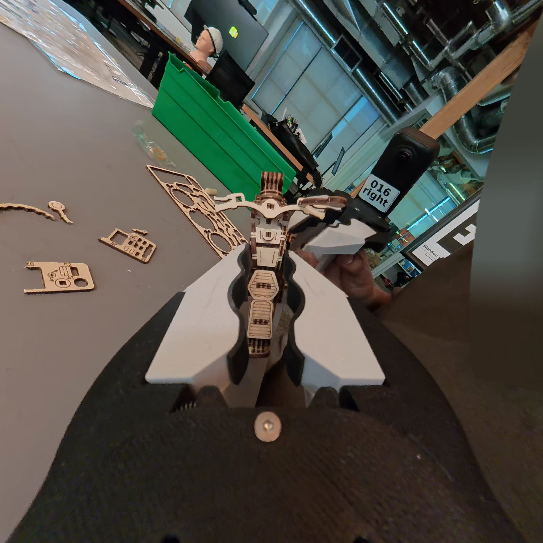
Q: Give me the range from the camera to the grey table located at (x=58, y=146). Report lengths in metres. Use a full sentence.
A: Along the camera's viewing axis, the grey table located at (x=58, y=146) is 0.216 m out.
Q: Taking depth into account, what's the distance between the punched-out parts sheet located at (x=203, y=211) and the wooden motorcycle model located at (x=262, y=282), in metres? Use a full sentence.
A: Between the punched-out parts sheet located at (x=203, y=211) and the wooden motorcycle model located at (x=262, y=282), the distance is 0.228 m.
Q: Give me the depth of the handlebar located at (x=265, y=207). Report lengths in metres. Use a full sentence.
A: The handlebar located at (x=265, y=207) lies at roughly 0.136 m from the camera.
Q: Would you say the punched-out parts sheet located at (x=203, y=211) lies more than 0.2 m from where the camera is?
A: yep
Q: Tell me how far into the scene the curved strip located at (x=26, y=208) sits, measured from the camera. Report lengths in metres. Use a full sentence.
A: The camera is separated from the curved strip located at (x=26, y=208) by 0.156 m.
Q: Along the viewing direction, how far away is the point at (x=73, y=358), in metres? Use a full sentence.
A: In camera coordinates, the point at (x=73, y=358) has a depth of 0.124 m.
